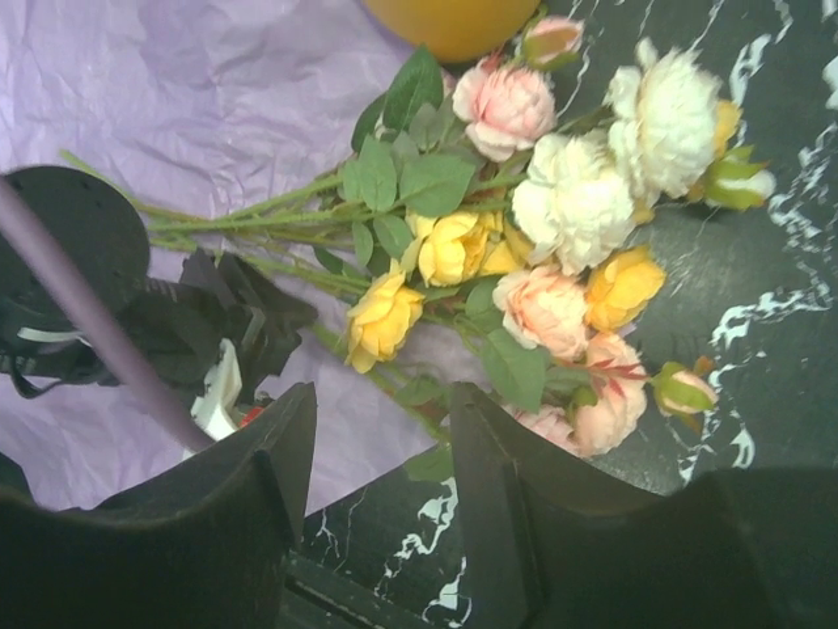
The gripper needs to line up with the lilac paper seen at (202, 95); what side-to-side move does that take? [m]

Left: 0.131m

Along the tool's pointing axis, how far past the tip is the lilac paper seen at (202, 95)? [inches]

12.9in

